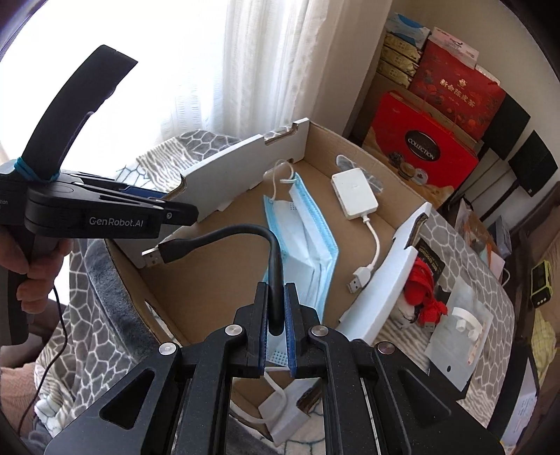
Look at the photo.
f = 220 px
**If I'm looking through this camera, how far away is the curtain at x=238, y=70?**
31.4 cm.

**what is distance between the spot at x=344, y=229 and the curtain at x=238, y=70**
34.3 cm.

**How far off is the dark packet at x=431, y=259 from whoever took this picture?**
19.7 cm.

**Can you estimate how far the dark packet at x=431, y=259 is from the white adapter at x=354, y=198?**
11.7 cm.

**What's the depth of the spot at x=134, y=254 in this frame?**
15.4 cm.

**The box at x=382, y=168 is how far from the camera?**
21.0 cm.

**Estimate depth: the red lanyard at x=424, y=287.**
15.6 cm.

